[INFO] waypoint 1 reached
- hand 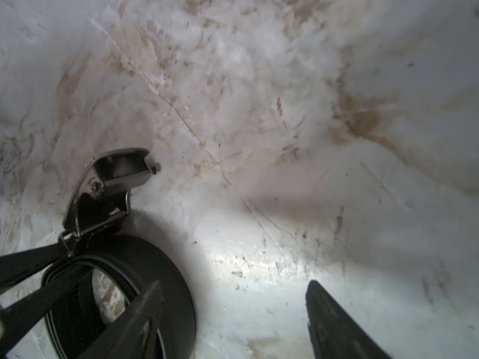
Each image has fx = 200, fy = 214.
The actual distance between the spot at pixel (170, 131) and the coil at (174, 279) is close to 10.1 cm.
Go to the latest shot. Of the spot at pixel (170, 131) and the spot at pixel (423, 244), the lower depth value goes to the spot at pixel (423, 244).
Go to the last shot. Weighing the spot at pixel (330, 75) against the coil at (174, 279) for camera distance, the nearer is the spot at pixel (330, 75).
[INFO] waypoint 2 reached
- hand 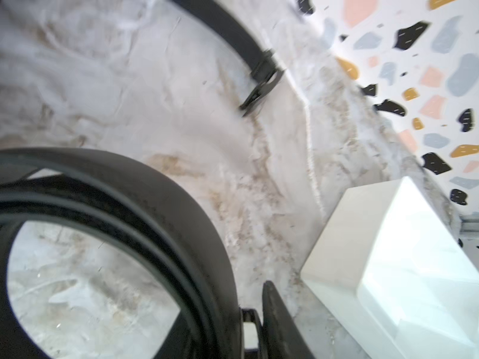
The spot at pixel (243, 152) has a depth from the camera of 25.2 cm.
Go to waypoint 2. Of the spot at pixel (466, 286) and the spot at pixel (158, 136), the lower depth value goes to the spot at pixel (158, 136).
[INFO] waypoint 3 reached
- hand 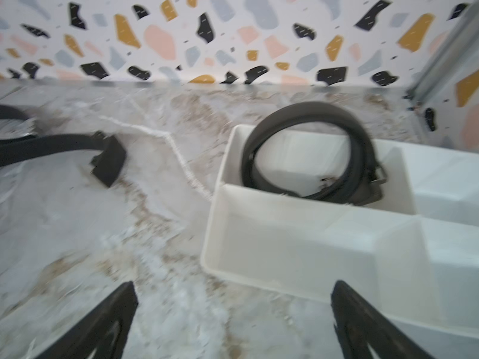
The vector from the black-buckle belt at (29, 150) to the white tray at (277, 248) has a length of 40.6 cm.
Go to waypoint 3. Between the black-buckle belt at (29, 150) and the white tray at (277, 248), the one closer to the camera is the white tray.
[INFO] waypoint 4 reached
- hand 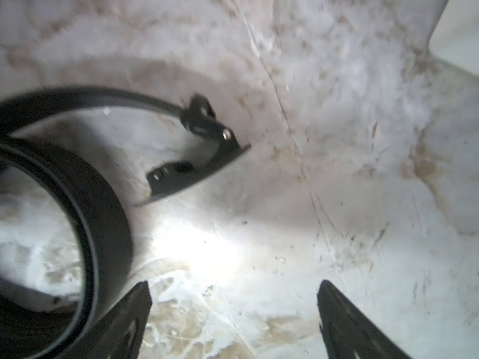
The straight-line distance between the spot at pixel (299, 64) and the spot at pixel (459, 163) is 12.2 cm.
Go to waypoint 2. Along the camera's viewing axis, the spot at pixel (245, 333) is 6.6 cm out.
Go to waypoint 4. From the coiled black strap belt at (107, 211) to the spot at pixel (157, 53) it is 10.0 cm.
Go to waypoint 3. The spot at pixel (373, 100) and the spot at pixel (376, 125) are 6.1 cm apart.
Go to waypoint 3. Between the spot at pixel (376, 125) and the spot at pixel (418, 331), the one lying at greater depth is the spot at pixel (376, 125).
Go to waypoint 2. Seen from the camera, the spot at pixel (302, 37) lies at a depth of 33.4 cm.
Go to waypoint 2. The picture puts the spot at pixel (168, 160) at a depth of 21.4 cm.
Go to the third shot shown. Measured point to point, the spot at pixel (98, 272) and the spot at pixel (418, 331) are 35.7 cm apart.
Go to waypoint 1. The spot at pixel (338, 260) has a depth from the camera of 11.3 cm.
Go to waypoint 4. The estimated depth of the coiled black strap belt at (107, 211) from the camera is 12.4 cm.
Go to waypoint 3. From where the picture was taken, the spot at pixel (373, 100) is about 37.5 cm away.
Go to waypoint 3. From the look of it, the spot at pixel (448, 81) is 36.5 cm from the camera.
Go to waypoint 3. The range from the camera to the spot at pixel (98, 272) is 24.2 cm.
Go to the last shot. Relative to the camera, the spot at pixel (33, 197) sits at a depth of 14.2 cm.
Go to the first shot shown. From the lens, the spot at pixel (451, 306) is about 9.7 cm away.
